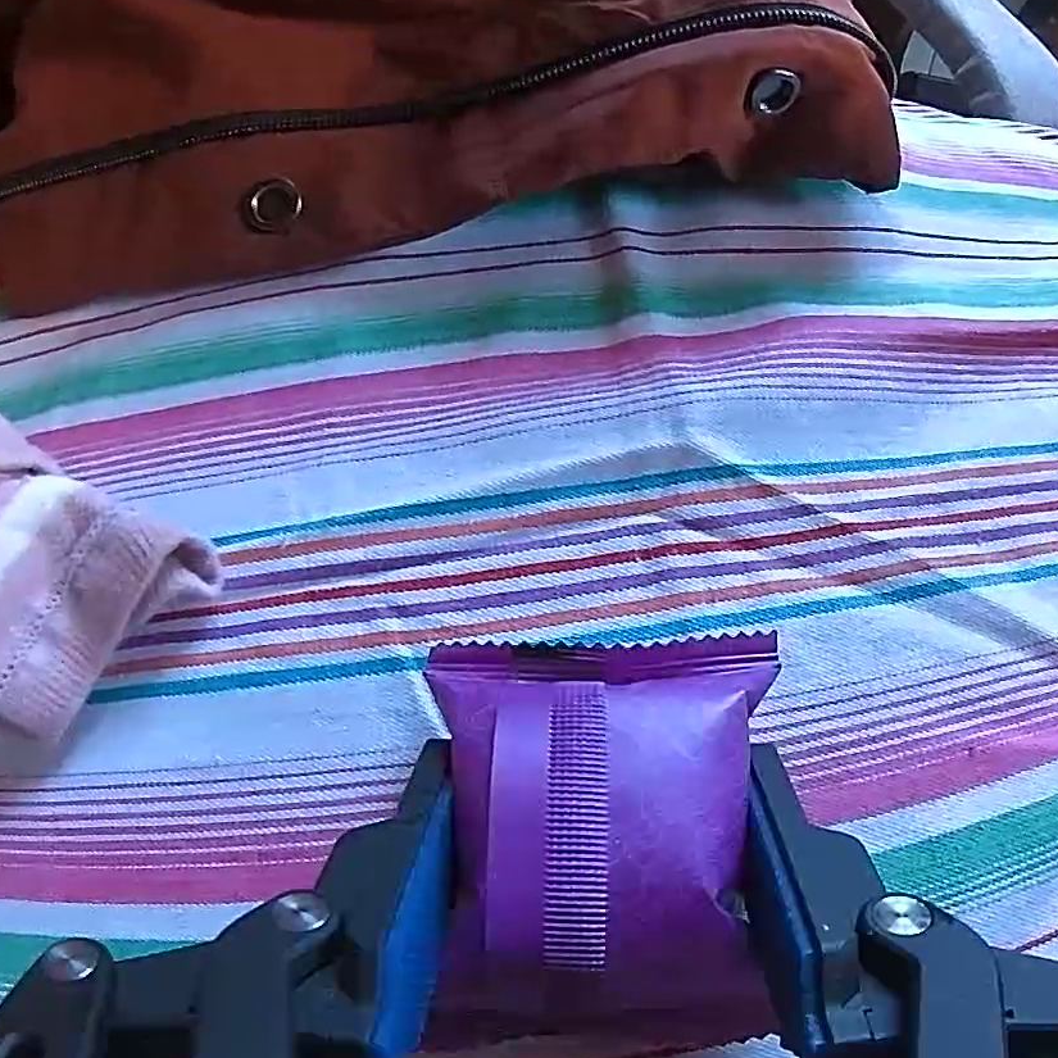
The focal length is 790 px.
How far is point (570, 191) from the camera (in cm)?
19.7
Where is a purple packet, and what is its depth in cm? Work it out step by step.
Position in the image: (596, 766)
Edges: (455, 840), (743, 840)
Size in the image = 743 - 455 = 288 px
True size ≈ 3.6 cm
Depth = focal length · true size / size in the image = 790 · 3.6 / 288 = 9.9 cm
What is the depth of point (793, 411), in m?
0.162
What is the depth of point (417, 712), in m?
0.130
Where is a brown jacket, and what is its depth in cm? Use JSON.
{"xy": [248, 36], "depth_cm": 16.1}
